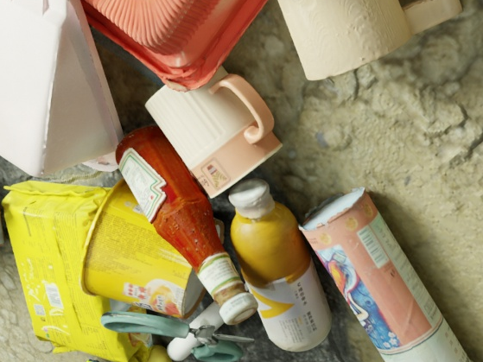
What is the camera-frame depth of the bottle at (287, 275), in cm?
75.7
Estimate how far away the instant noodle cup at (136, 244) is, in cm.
82.2
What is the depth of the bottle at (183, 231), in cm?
73.6
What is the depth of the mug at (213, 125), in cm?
71.1
